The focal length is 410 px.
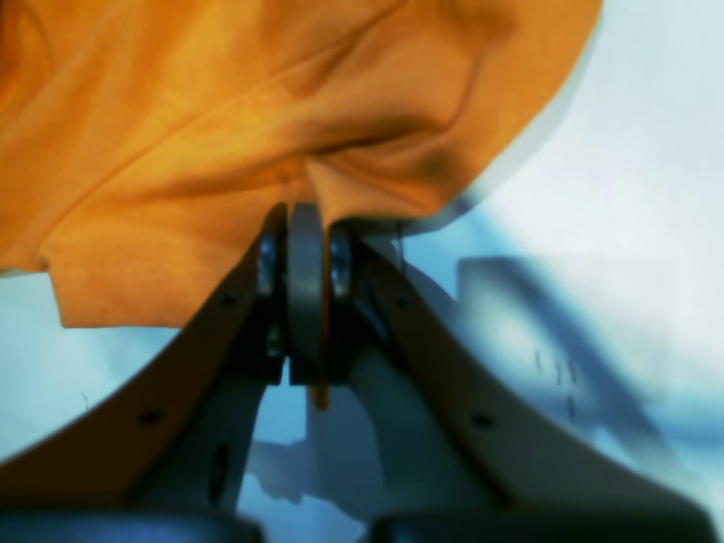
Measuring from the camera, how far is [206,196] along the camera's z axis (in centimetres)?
12.3

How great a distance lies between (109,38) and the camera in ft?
0.37

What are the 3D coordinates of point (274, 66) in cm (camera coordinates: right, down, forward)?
(-2.3, -5.4, 10.7)

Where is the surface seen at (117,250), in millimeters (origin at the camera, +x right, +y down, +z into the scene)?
(-80, -7, 126)

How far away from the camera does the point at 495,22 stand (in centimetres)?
9.3

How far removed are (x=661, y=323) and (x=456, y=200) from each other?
5.0 cm

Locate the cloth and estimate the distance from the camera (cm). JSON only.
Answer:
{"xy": [133, 150], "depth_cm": 12.4}

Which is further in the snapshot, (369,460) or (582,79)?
(369,460)

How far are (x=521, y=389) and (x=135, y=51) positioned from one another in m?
0.14

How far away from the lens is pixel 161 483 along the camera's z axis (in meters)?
0.05

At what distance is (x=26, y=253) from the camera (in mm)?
146

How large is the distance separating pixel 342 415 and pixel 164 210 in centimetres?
8.5

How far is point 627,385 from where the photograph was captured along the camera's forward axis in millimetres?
101

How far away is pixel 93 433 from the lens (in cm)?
5.0

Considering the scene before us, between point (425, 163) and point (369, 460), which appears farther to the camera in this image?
point (369, 460)

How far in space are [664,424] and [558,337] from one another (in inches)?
1.14

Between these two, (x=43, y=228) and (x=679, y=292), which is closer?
(x=679, y=292)

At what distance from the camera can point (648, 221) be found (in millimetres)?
92
